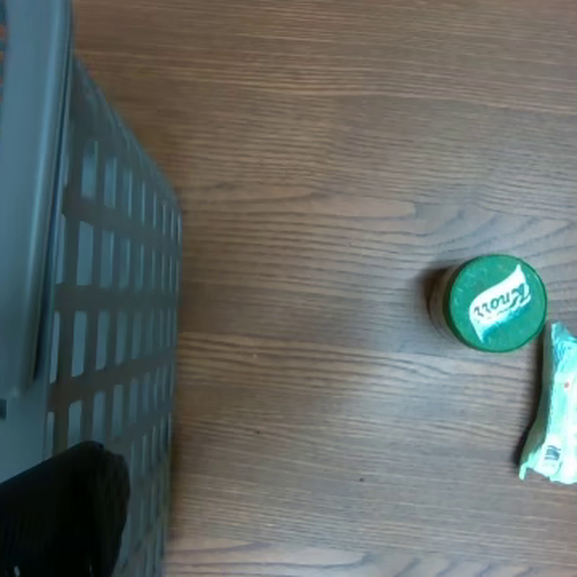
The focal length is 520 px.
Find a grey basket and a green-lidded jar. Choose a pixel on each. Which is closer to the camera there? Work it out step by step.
Grey basket: at (15, 215), depth ≈ 14.8 cm
Green-lidded jar: at (488, 298), depth ≈ 33.6 cm
Depths: 14.8 < 33.6
Closer: grey basket
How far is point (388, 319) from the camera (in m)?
0.423
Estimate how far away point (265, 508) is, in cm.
41.4
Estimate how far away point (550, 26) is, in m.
0.437
